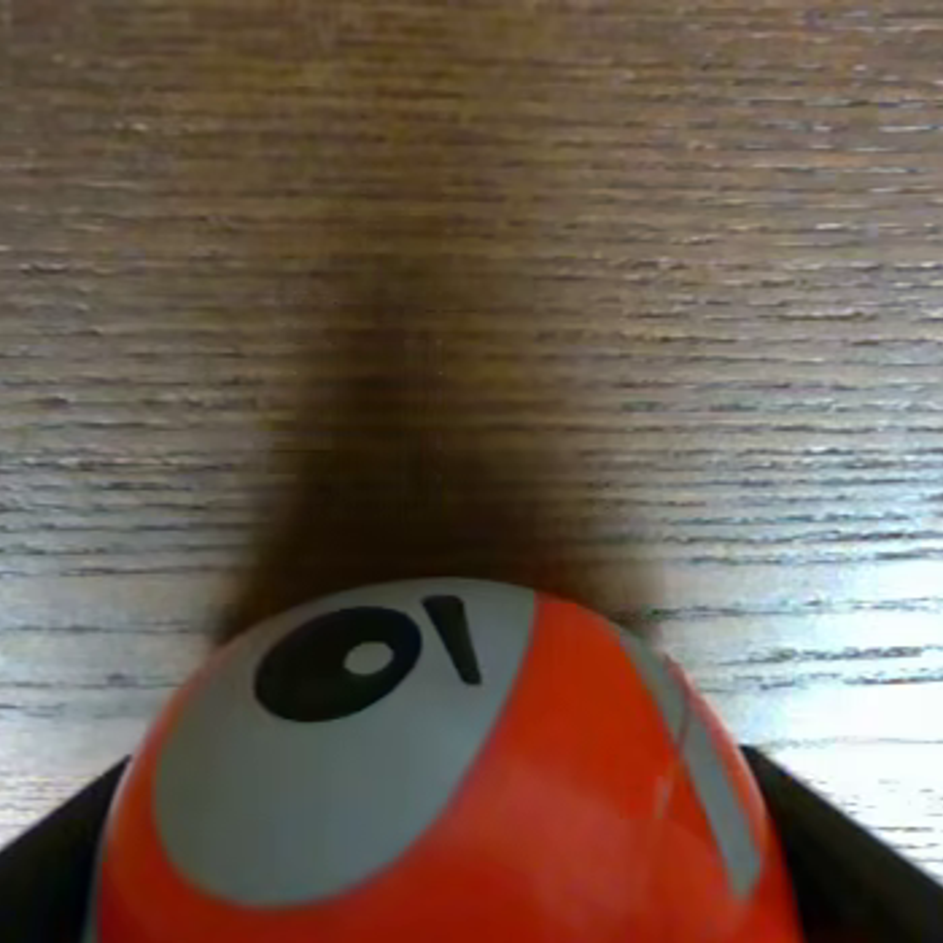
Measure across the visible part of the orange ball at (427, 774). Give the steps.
Actual size ≈ 5.2 cm
Edge pixels: (125, 774), (747, 774)
Size in the image = 747 - 125 = 622 px
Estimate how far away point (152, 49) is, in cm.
7.9
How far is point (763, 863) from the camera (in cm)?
6.9
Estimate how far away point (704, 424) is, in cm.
9.5
